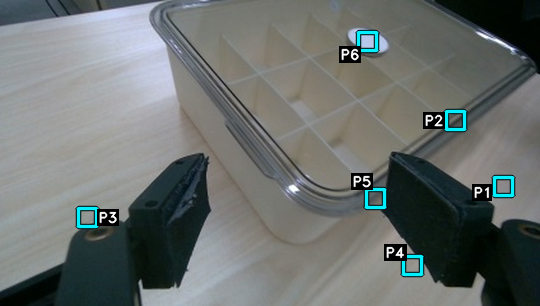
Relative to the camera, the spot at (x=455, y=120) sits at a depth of 17.9 centimetres.
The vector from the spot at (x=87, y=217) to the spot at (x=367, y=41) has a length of 24.9 centimetres.
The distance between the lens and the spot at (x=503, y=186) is 27.2 centimetres.
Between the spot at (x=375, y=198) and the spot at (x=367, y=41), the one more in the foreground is the spot at (x=375, y=198).
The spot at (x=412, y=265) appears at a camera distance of 20.8 centimetres.
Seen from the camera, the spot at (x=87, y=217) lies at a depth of 18.8 centimetres.
